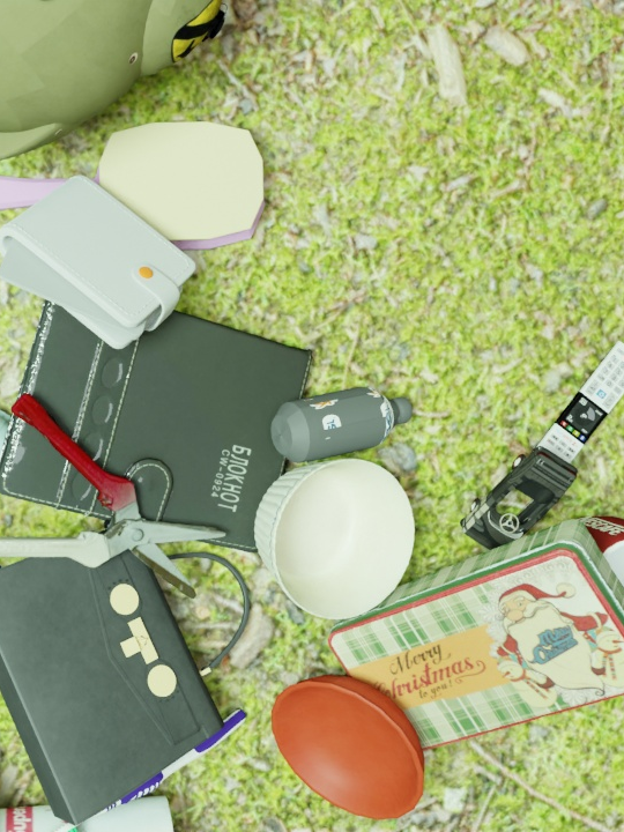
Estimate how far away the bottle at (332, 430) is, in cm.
78.2
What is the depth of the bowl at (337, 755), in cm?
78.0
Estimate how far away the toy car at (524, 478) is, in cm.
78.5
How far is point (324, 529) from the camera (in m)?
0.74
